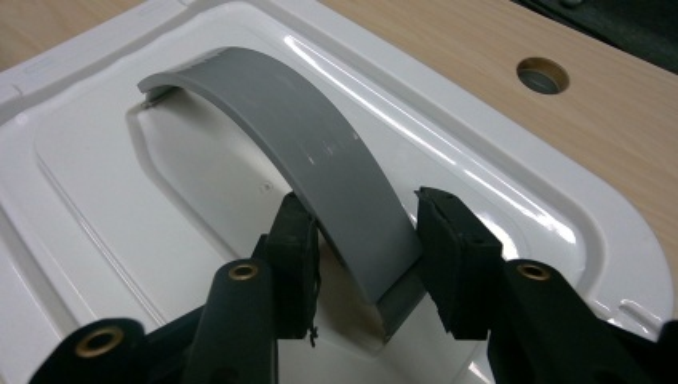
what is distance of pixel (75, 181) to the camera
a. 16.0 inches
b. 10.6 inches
b. 10.6 inches
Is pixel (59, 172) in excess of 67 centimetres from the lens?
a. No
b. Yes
a. No
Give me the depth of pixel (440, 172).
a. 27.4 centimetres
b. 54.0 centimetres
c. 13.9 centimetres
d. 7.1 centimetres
a. 27.4 centimetres
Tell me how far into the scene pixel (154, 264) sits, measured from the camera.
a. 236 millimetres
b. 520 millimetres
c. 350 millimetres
a. 236 millimetres
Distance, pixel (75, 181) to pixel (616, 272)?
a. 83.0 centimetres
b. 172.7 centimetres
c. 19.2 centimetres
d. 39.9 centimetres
d. 39.9 centimetres
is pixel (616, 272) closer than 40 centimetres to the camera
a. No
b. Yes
b. Yes
